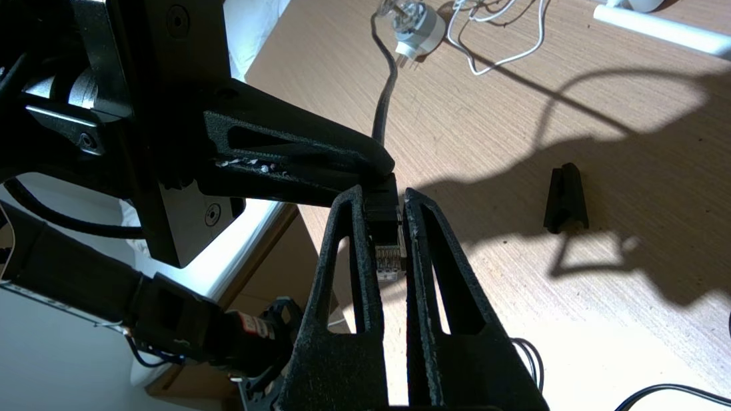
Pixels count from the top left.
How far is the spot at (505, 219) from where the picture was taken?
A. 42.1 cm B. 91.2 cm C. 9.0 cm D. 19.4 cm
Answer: A. 42.1 cm
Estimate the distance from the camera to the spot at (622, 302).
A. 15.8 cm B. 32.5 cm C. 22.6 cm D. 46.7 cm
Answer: B. 32.5 cm
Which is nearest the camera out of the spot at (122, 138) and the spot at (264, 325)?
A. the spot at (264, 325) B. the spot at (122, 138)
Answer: B. the spot at (122, 138)
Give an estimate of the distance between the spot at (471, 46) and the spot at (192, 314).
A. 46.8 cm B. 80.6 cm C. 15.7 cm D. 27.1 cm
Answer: A. 46.8 cm
